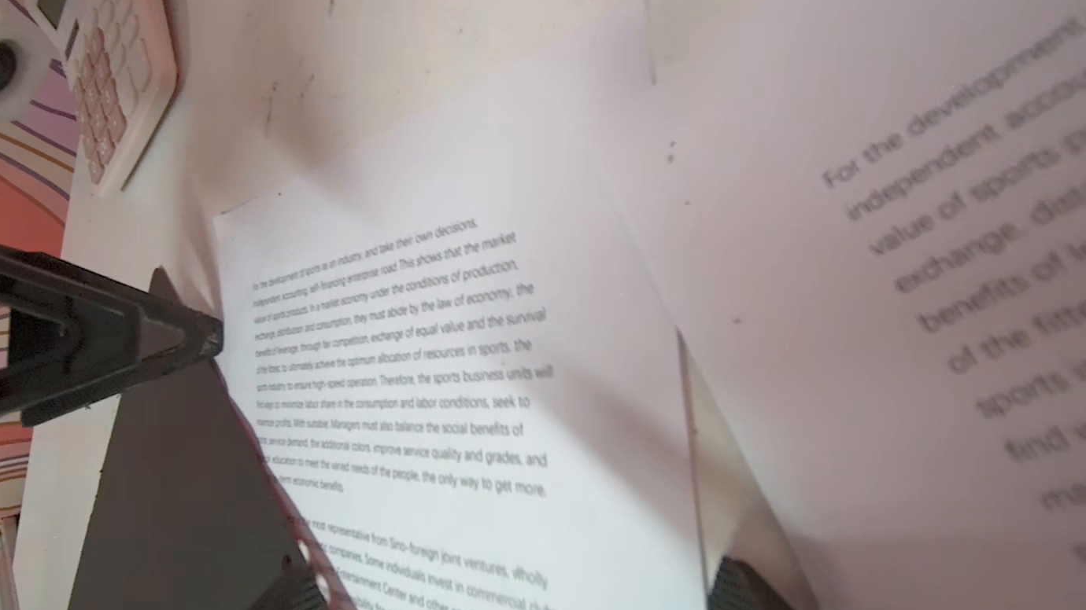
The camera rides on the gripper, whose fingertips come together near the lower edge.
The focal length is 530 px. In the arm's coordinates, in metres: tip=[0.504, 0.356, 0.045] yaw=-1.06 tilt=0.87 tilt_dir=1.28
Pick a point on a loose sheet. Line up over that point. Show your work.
Loose sheet: at (437, 394)
Going straight down, the gripper lands at: (586, 550)
Offset right in the picture ~ -0.047 m
Offset up in the picture ~ 0.030 m
Picture right, in the arm's axes = (cos(yaw), sin(yaw)) = (cos(-1.06), sin(-1.06)) = (0.489, -0.872)
Picture up, in the arm's axes = (-sin(yaw), cos(yaw)) = (0.872, 0.489)
Move = offset right * picture right + offset up * picture up = -0.047 * (0.489, -0.872) + 0.030 * (0.872, 0.489) = (0.003, 0.056) m
Target = tip + move = (0.504, 0.356) + (0.003, 0.056) = (0.507, 0.412) m
Distance to move = sqrt(0.003**2 + 0.056**2) = 0.056 m
Lined up before moving (within 0.02 m)? 0.056 >= 0.02, so no
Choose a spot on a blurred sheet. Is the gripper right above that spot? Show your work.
Blurred sheet: at (1009, 231)
Going straight down, the gripper lands at: (586, 550)
Offset right in the picture ~ 0.072 m
Offset up in the picture ~ 0.056 m
Picture right, in the arm's axes = (cos(yaw), sin(yaw)) = (cos(-1.06), sin(-1.06)) = (0.489, -0.872)
Picture up, in the arm's axes = (-sin(yaw), cos(yaw)) = (0.872, 0.489)
Move = offset right * picture right + offset up * picture up = 0.072 * (0.489, -0.872) + 0.056 * (0.872, 0.489) = (0.084, -0.035) m
Target = tip + move = (0.504, 0.356) + (0.084, -0.035) = (0.588, 0.321) m
Distance to move = sqrt(0.084**2 + (-0.035)**2) = 0.091 m
Lined up (within 0.02 m)? 0.091 >= 0.02, so no
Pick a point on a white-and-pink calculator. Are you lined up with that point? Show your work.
White-and-pink calculator: at (102, 27)
Going straight down, the gripper lands at: (586, 550)
Offset right in the picture ~ -0.303 m
Offset up in the picture ~ 0.219 m
Picture right, in the arm's axes = (cos(yaw), sin(yaw)) = (cos(-1.06), sin(-1.06)) = (0.489, -0.872)
Picture up, in the arm's axes = (-sin(yaw), cos(yaw)) = (0.872, 0.489)
Move = offset right * picture right + offset up * picture up = -0.303 * (0.489, -0.872) + 0.219 * (0.872, 0.489) = (0.043, 0.371) m
Target = tip + move = (0.504, 0.356) + (0.043, 0.371) = (0.547, 0.727) m
Distance to move = sqrt(0.043**2 + 0.371**2) = 0.373 m
Lined up (within 0.02 m)? 0.373 >= 0.02, so no
